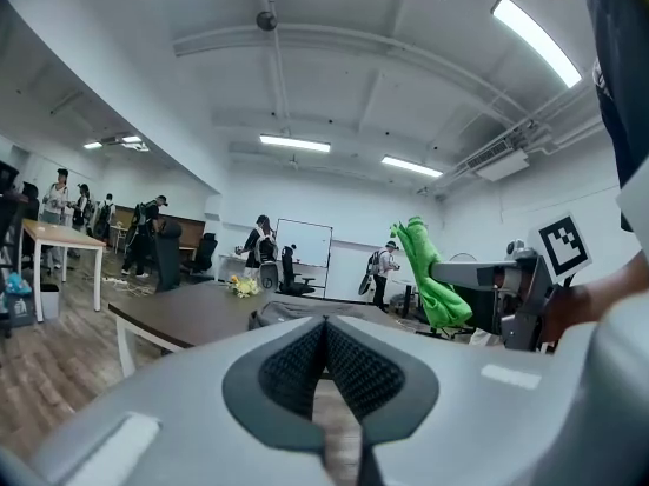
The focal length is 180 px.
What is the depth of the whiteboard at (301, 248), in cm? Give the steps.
Physical size ≈ 83.5 cm
Edge pixels: (299, 263), (306, 223)
Size in pixels = √((306 - 299)² + (263 - 223)²) = 41 px
Distance from the camera = focal length · physical size / size in pixels = 180 · 83.5 / 41 = 366.6 cm
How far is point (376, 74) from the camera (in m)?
1.850
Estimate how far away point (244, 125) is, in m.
2.849
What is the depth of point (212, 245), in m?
3.509
